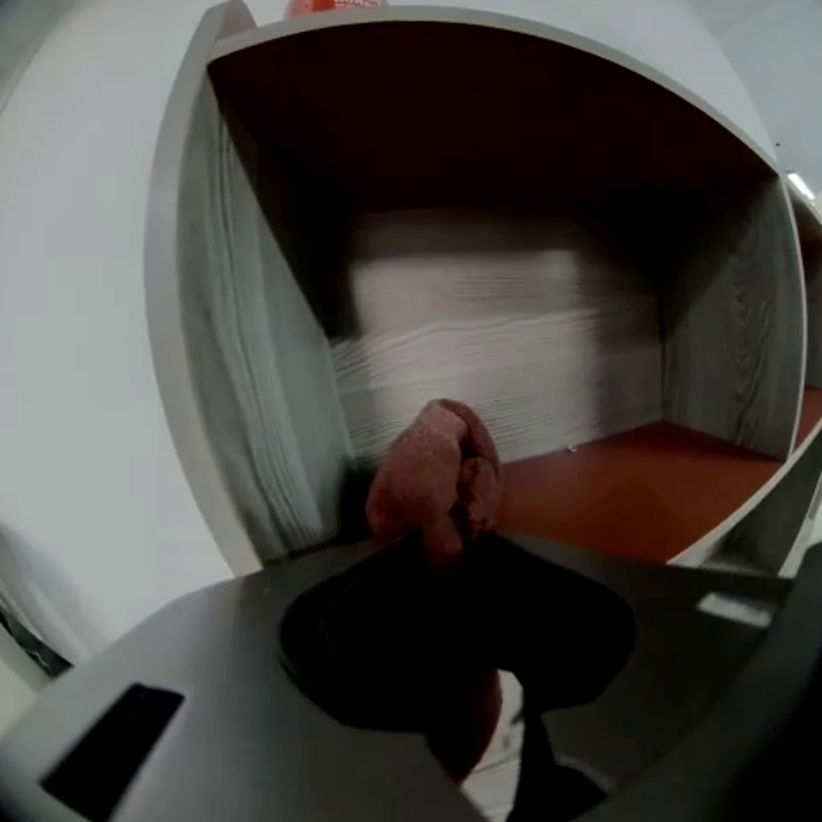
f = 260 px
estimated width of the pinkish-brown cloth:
1.9 in
